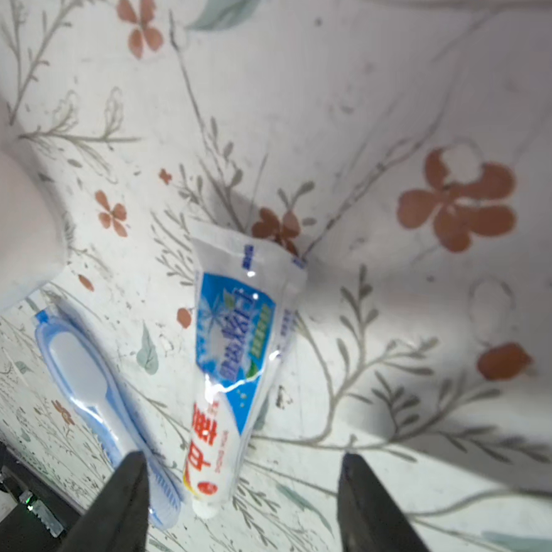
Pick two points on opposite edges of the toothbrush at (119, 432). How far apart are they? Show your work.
True size ≈ 11.2 cm
Edge pixels: (39, 311), (177, 518)
Apparent size = √((177 - 39)² + (518 - 311)²) = 249 px
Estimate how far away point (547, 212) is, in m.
0.060
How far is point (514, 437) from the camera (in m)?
0.081
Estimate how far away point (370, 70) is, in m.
0.066
